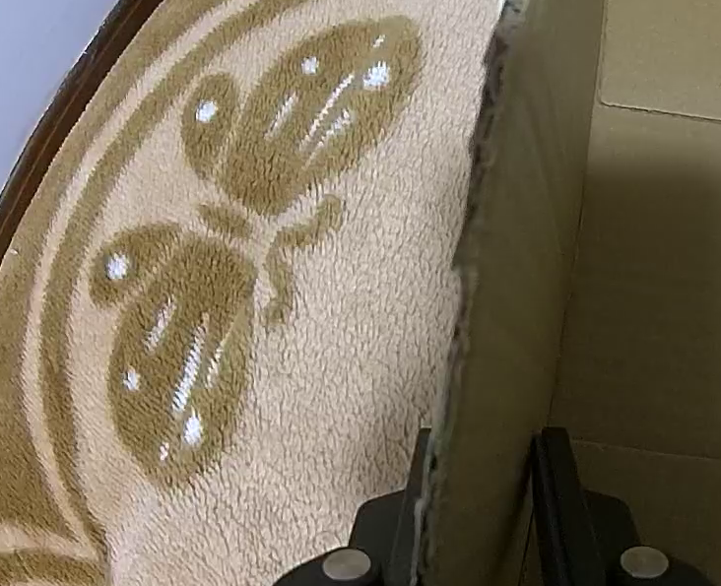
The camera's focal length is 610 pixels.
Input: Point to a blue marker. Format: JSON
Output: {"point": null}
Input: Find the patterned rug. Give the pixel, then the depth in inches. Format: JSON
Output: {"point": [263, 240], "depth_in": 9}
